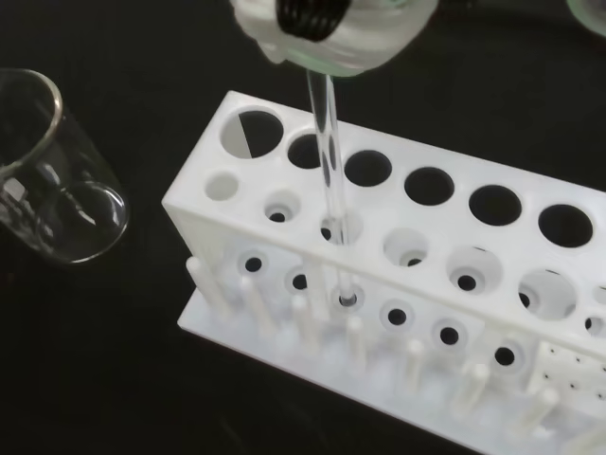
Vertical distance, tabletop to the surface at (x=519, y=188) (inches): 4
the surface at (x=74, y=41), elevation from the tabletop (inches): 0
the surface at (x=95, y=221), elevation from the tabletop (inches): 1
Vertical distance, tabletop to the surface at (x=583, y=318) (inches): 4
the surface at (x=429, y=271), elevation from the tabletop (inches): 4
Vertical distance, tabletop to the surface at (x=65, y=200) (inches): 2
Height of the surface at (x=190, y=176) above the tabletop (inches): 4
